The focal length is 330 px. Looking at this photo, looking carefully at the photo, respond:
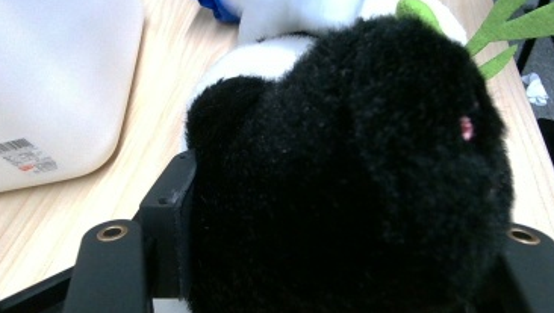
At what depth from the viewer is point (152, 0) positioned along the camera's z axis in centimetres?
40.9

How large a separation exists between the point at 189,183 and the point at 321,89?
43mm

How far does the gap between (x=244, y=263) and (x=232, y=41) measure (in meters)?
0.30

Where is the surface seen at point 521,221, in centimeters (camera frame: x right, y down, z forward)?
(14.2, 3.8, 19.6)

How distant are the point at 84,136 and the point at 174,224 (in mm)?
193

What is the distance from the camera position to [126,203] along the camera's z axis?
238mm

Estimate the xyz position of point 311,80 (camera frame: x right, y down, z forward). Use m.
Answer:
(0.007, -0.015, 0.064)

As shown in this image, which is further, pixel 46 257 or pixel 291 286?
pixel 46 257

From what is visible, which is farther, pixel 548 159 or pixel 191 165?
pixel 548 159

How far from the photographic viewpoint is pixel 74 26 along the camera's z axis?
21.6cm

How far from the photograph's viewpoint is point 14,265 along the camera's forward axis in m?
0.22

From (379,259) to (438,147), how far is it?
0.02 m

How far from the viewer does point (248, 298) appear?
68 mm

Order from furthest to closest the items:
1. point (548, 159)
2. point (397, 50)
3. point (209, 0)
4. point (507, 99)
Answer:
point (209, 0), point (507, 99), point (548, 159), point (397, 50)

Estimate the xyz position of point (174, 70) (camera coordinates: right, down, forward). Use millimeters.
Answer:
(-102, -86, 320)

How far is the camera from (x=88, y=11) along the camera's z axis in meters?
0.24

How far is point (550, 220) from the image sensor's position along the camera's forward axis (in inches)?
7.67

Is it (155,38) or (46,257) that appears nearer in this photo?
(46,257)

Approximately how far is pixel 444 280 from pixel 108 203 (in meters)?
0.24

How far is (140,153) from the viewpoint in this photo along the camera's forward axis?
0.26 m

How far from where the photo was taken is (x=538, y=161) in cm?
21.7

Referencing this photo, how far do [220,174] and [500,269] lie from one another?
0.06 meters

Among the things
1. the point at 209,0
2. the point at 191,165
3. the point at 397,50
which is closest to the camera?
the point at 397,50
